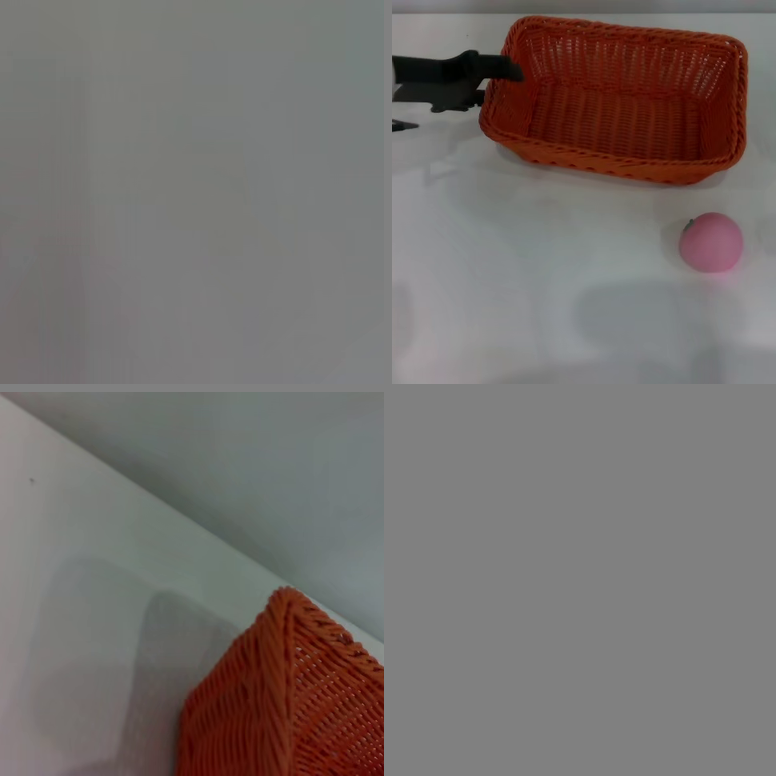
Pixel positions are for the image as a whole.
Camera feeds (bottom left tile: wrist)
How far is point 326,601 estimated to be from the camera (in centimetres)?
54.6

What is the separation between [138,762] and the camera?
286 millimetres

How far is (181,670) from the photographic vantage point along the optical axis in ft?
1.123

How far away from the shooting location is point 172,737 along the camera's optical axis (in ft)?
1.022

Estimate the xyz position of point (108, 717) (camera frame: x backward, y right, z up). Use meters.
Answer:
(-0.283, -0.048, -0.078)

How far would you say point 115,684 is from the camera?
296 millimetres

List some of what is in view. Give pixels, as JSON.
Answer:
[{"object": "basket", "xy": [297, 696]}]

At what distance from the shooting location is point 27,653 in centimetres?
26.5

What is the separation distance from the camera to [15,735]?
9.53 inches

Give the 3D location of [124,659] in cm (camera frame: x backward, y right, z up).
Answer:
(-31.0, -4.3, -4.8)

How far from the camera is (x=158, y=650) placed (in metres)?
0.335
